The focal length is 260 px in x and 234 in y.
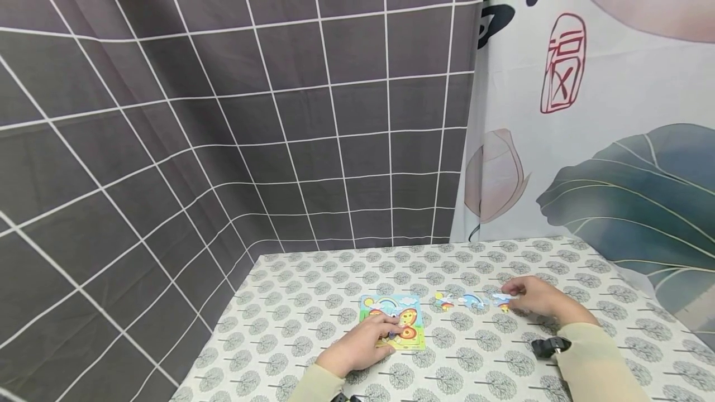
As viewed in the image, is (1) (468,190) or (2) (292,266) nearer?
(1) (468,190)

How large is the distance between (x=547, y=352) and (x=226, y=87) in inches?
33.22

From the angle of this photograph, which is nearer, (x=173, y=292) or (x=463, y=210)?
(x=173, y=292)

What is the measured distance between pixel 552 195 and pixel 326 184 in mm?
606

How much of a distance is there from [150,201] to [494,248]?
0.872 m

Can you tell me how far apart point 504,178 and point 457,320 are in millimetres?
400

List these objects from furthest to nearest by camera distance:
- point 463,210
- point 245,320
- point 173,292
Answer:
point 463,210 > point 245,320 > point 173,292

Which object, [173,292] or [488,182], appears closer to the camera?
[173,292]

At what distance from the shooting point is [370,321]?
0.554 meters

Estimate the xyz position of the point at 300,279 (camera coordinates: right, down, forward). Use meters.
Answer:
(-0.157, 0.258, 0.770)

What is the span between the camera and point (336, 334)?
1.999ft

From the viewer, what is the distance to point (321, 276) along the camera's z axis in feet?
2.539

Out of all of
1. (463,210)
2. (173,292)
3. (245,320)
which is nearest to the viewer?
(173,292)

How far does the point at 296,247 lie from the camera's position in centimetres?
88.3

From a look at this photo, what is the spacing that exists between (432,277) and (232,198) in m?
0.605

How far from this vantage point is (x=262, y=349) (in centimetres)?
59.6

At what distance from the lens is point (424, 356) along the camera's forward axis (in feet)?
1.761

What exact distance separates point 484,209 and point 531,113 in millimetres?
294

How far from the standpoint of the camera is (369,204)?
0.757m

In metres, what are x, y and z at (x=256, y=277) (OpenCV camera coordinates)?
(-0.296, 0.260, 0.802)

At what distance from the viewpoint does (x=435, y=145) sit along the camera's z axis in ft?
2.119

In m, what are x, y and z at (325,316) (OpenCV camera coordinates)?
(-0.071, 0.321, 0.654)

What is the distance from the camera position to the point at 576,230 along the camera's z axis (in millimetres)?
749
